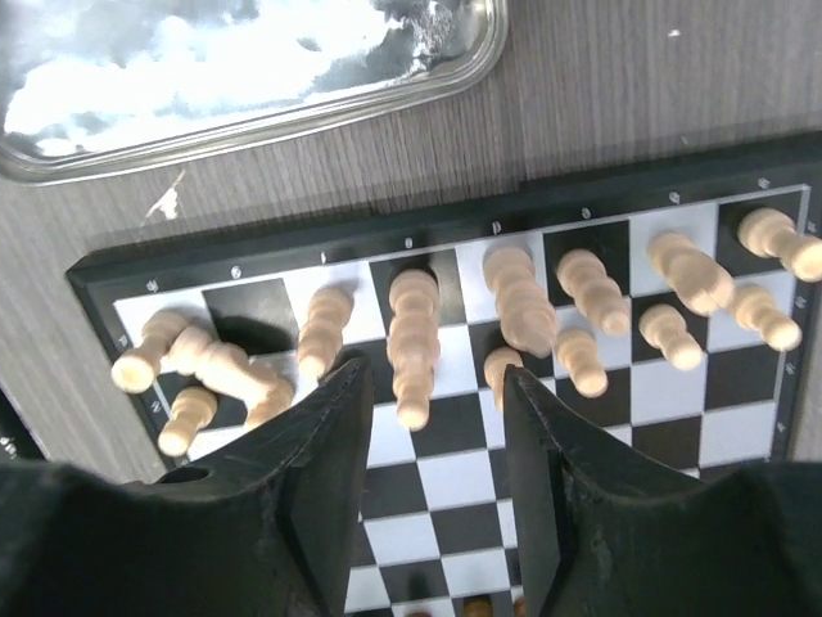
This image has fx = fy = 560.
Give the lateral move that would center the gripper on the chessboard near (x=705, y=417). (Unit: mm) Right: 116 millimeters
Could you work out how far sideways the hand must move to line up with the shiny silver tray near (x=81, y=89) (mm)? Left: 119 millimeters
